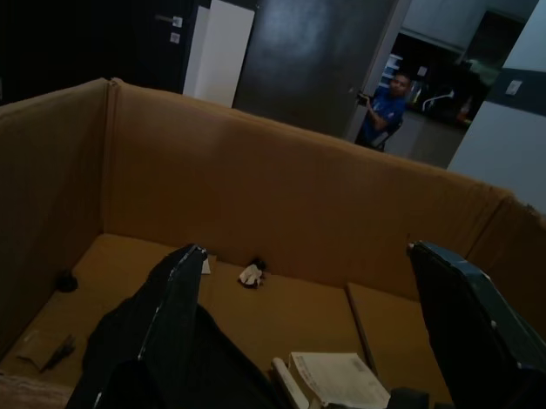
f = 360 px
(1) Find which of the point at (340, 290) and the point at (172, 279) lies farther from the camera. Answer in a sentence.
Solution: The point at (340, 290) is further.
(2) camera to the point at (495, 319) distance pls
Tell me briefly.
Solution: About 7.3 cm from the camera.
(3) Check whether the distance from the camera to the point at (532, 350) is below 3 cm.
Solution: No.
